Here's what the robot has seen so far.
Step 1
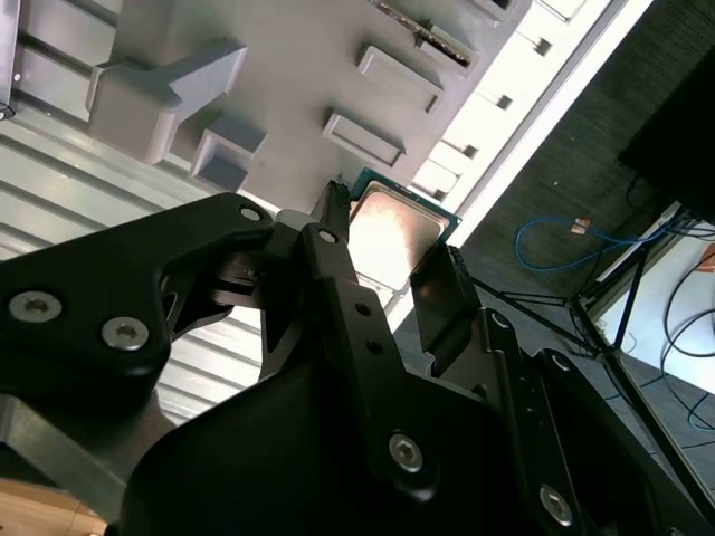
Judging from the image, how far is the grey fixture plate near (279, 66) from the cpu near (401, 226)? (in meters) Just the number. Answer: 0.192
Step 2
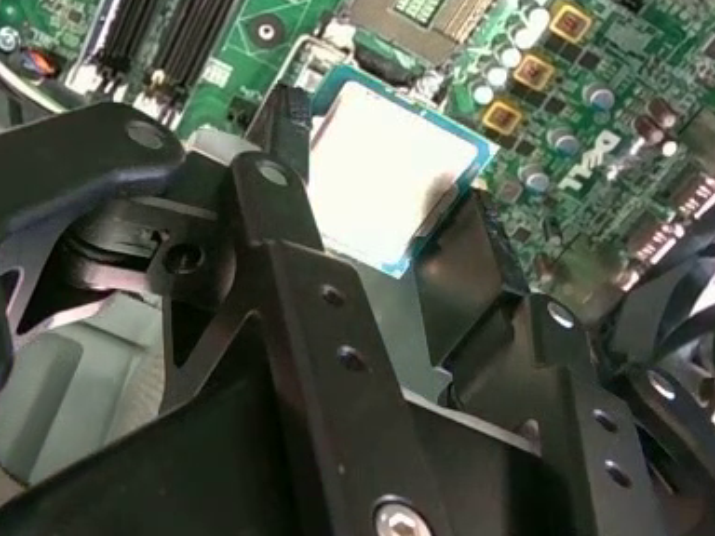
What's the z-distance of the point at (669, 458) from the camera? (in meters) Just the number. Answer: 0.112
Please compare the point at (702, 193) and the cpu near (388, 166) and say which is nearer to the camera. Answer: cpu near (388, 166)
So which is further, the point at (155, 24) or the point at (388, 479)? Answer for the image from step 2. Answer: point at (155, 24)
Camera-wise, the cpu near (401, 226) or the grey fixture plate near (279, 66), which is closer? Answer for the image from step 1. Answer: cpu
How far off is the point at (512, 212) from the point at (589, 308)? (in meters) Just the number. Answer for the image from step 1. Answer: 0.378
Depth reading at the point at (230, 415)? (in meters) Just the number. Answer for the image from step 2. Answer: 0.075
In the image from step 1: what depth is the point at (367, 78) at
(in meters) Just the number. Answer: 0.288
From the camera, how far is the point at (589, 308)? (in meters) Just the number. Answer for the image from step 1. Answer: 1.313
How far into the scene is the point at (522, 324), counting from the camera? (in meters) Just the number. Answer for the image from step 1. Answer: 1.490
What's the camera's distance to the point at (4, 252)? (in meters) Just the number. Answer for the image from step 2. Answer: 0.079
